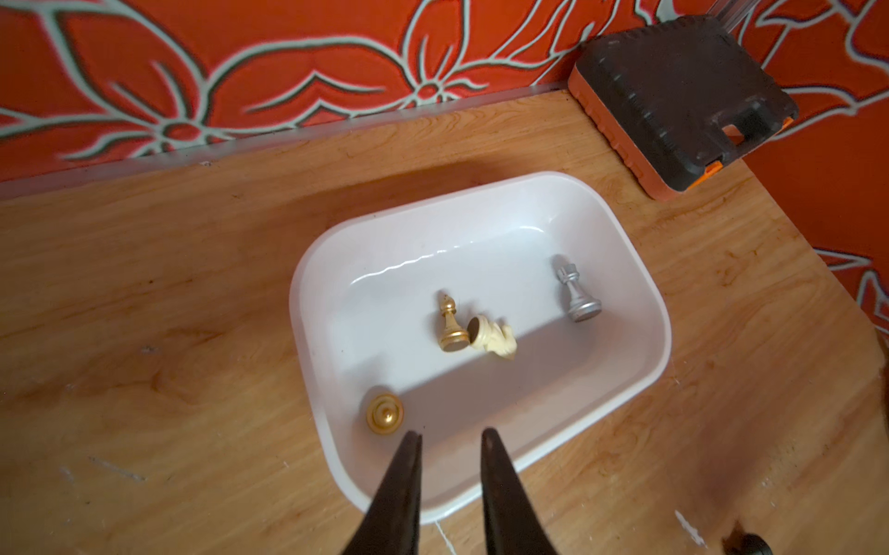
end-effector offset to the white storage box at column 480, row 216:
2.6 centimeters to the right, 0.6 centimeters up, 18.9 centimeters forward
